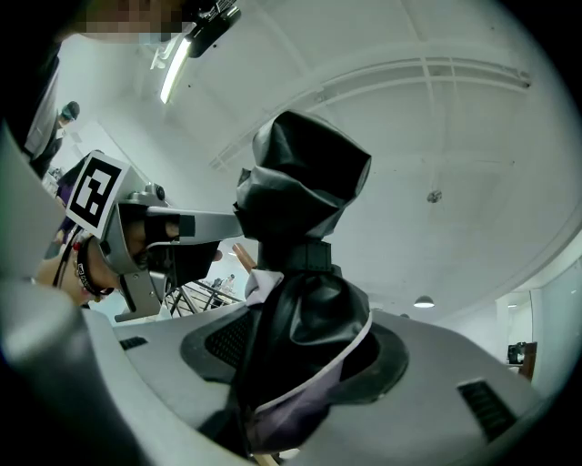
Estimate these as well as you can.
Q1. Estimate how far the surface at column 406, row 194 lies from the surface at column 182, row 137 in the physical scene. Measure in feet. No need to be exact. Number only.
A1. 16

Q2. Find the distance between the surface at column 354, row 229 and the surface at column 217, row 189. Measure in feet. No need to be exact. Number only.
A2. 12

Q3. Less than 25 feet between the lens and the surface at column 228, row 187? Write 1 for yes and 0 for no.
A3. 1

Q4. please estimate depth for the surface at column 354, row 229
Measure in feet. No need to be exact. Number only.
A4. 10

